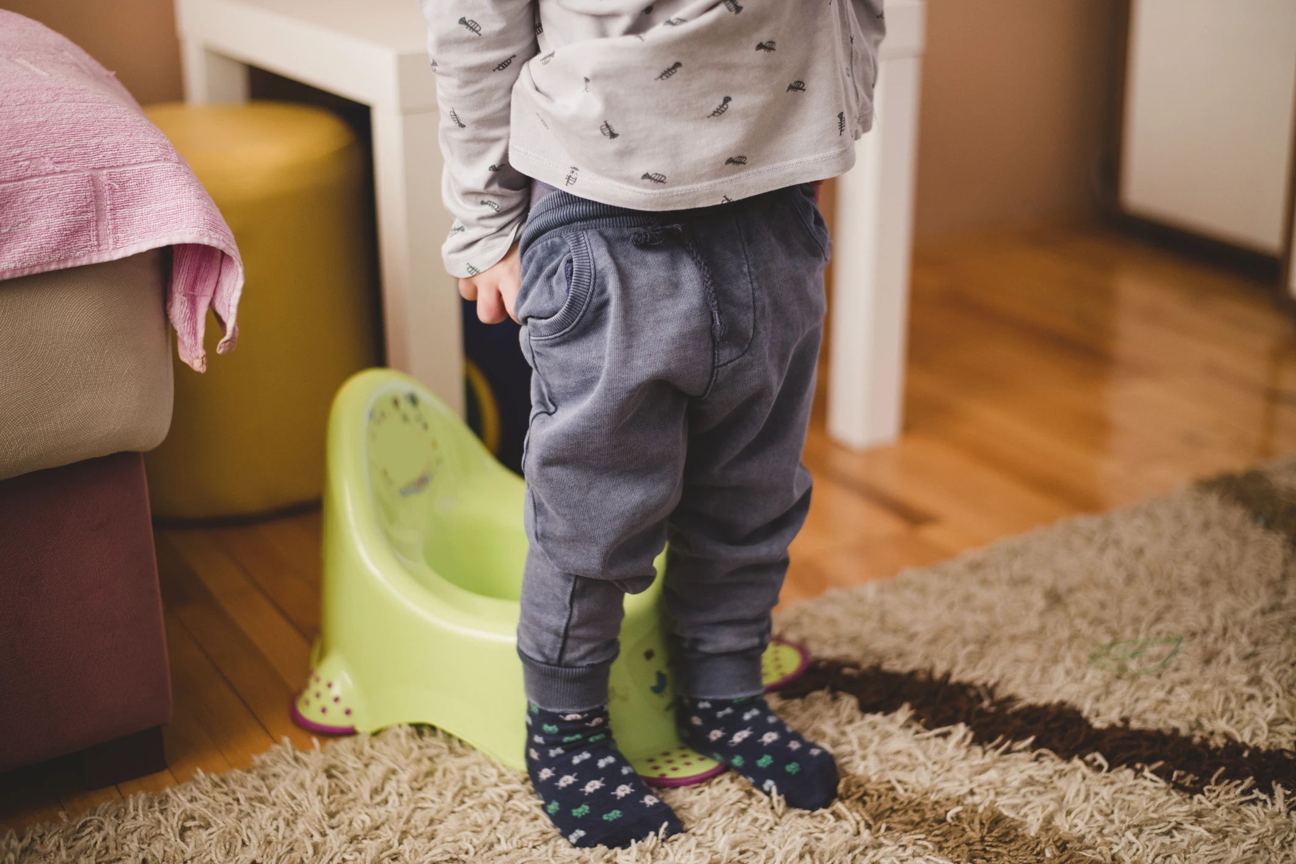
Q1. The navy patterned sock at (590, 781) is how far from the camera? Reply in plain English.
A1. Close to 1.30 m.

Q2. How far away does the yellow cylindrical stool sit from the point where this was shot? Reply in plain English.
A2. The yellow cylindrical stool sits about 1.69 m away.

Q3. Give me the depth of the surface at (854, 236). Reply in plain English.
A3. The depth is 1.85 m.

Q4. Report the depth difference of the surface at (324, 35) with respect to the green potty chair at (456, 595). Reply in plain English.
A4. 0.23 m farther.

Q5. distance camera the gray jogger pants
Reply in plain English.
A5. Close to 1.23 m.

